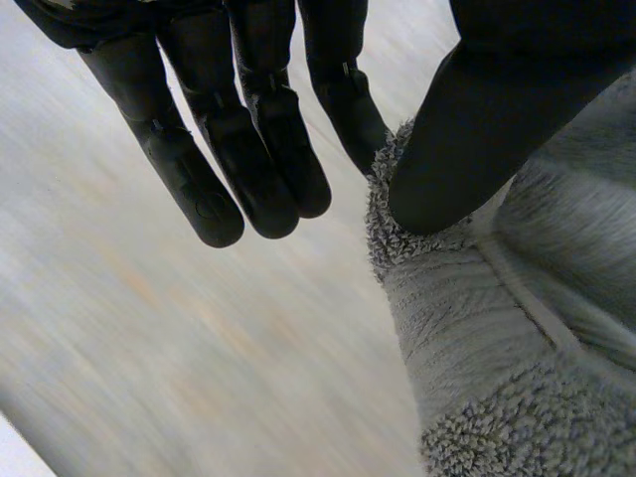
Measure pixel (351, 337) to pixel (340, 261), straight line.
a. 4in b. 11in c. 7in d. 2in
a
Depth reading at pixel (328, 392)?
a. 43in b. 196in c. 20in d. 92in
c
From the camera, how far is pixel (340, 261)?
a. 22in b. 13in
a
Camera distance of pixel (351, 337)?
a. 10in b. 21in
b
